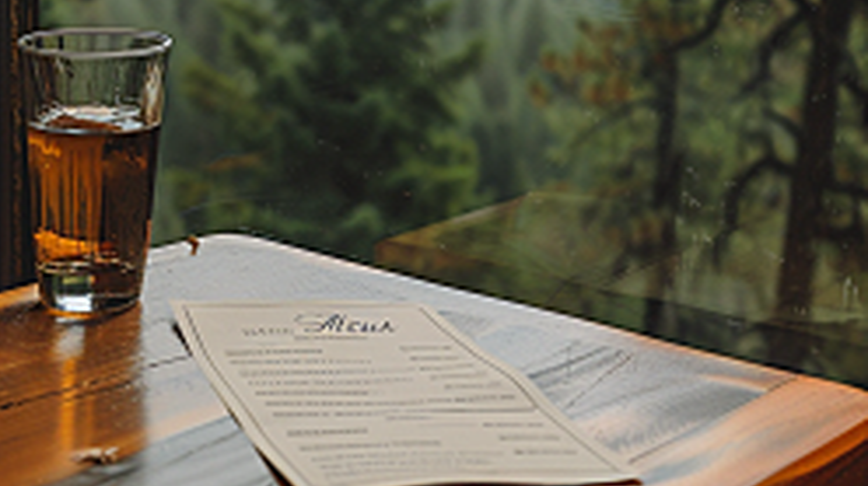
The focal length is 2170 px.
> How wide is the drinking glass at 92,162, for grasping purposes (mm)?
Around 55 mm across.
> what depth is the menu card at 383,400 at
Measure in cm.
Approximately 84.7 cm.
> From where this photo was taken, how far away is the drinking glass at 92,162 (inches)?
The drinking glass at 92,162 sits about 36.5 in away.
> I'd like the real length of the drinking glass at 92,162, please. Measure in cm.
Around 12.4 cm, longest side.
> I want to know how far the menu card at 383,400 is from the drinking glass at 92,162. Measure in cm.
17.0 cm
